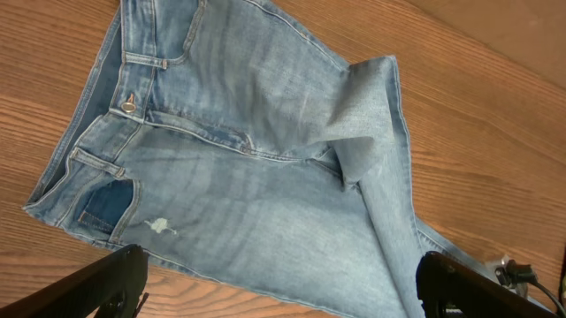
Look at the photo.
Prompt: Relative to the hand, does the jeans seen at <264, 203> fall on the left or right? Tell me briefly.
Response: To center on the jeans seen at <264, 203>, the arm must translate left.

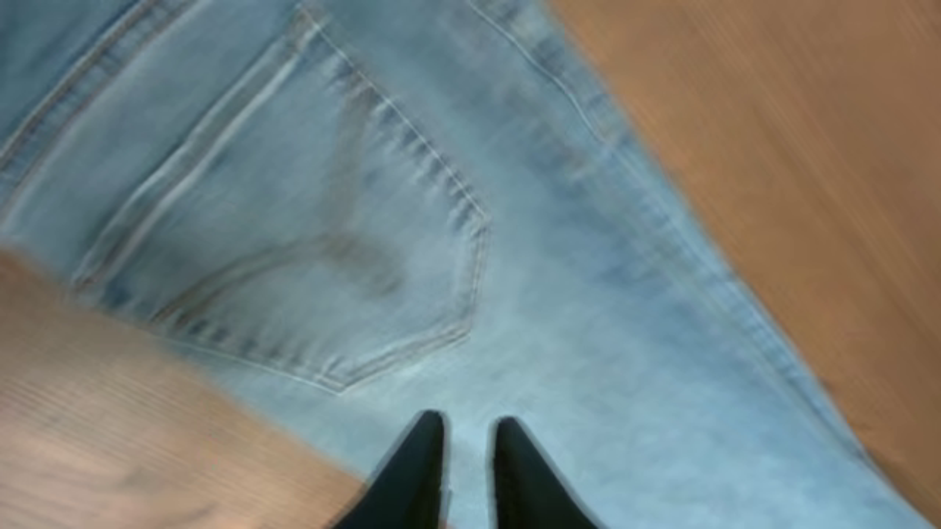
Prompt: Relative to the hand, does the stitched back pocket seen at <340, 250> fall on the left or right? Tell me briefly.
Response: To center on the stitched back pocket seen at <340, 250>, the arm must translate left.

